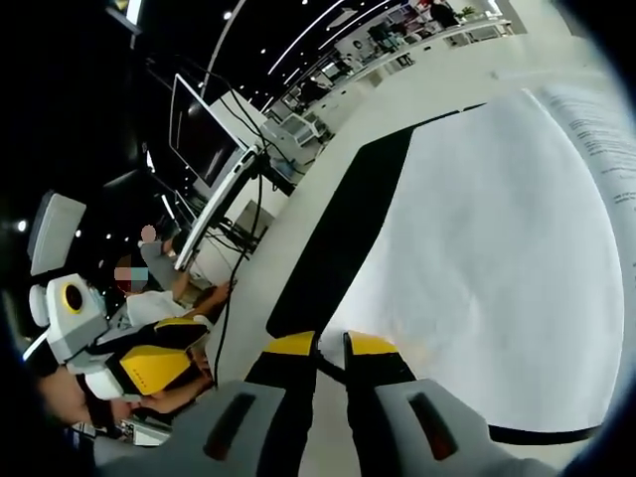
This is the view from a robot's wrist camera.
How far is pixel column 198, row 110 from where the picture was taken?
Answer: 11.5 inches
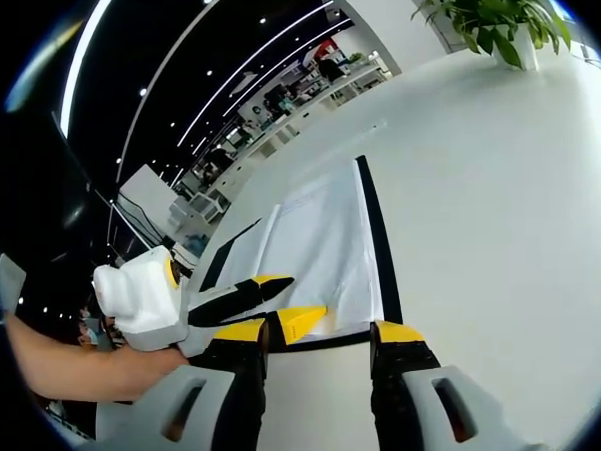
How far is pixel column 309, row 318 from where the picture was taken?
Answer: 6.7 inches
